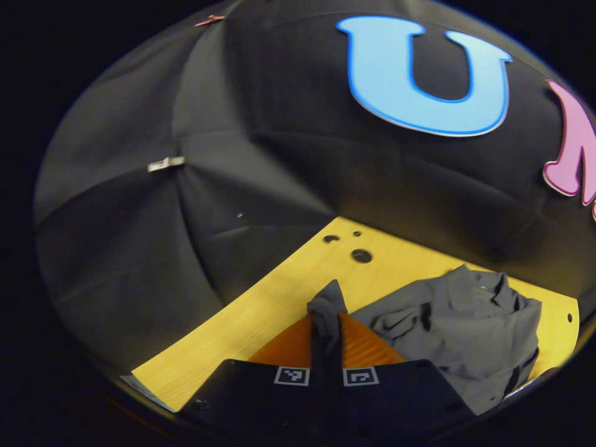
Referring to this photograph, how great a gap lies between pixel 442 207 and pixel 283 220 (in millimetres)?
443

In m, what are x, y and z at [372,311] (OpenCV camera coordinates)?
(0.134, 0.187, 0.318)

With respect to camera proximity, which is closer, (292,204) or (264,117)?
(264,117)

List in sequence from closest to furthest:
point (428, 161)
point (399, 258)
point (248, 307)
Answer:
1. point (428, 161)
2. point (248, 307)
3. point (399, 258)

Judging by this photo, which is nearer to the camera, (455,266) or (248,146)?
(455,266)

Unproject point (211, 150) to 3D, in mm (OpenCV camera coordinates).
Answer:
(-259, -237, 505)

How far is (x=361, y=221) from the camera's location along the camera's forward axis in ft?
1.807

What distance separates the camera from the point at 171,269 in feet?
1.726

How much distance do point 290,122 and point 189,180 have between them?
33.5 cm

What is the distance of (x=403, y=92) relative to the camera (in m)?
0.239

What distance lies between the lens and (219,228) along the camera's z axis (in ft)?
1.929

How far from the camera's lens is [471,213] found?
0.966 feet

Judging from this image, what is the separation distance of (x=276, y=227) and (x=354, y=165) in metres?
0.325

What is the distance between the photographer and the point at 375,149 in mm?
354

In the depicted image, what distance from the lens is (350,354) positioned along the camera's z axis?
0.088 metres

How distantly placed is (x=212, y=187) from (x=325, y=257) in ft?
1.283

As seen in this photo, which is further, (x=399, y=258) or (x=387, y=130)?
(x=399, y=258)

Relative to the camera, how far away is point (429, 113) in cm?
23.3

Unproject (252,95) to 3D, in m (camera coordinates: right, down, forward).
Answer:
(-0.139, -0.391, 0.425)

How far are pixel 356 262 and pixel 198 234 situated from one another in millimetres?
475

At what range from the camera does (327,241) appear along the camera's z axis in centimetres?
53.8

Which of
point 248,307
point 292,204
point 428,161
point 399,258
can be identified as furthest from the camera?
point 292,204

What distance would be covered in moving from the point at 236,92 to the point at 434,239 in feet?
2.352
